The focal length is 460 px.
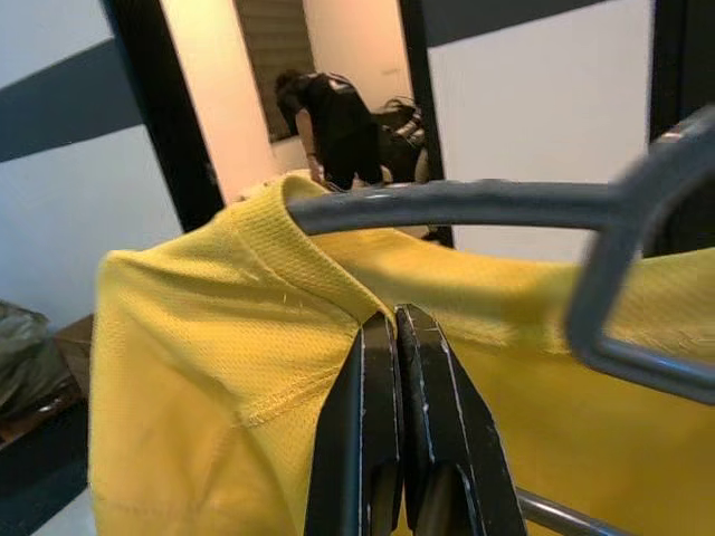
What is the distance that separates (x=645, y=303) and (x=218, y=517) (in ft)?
0.425

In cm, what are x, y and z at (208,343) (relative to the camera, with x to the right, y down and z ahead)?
(-4.0, 2.0, 11.8)

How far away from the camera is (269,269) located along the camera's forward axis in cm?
10.4

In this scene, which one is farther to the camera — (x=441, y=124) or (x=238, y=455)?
(x=441, y=124)

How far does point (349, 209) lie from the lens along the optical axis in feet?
0.309

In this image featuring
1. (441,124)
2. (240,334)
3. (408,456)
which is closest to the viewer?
(408,456)

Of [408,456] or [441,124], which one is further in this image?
[441,124]

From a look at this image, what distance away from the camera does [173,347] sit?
0.124 m

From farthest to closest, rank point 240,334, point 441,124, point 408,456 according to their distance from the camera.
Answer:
point 441,124 → point 240,334 → point 408,456

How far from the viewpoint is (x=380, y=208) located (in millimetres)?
92

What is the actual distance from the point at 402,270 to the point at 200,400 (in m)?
0.071

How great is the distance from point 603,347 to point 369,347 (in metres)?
0.045

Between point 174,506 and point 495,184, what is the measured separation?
13.4cm

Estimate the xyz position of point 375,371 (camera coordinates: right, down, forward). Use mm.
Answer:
(2, 18, 80)

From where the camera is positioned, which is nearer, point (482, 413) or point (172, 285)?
point (482, 413)

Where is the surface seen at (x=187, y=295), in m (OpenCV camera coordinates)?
(-0.047, 0.008, 0.121)

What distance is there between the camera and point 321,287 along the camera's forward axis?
10.4cm

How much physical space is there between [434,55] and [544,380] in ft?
2.744

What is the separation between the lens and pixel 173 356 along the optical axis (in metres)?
0.128

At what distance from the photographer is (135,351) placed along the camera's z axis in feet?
0.438

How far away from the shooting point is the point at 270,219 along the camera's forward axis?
0.322 ft

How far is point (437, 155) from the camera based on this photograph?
0.882 m
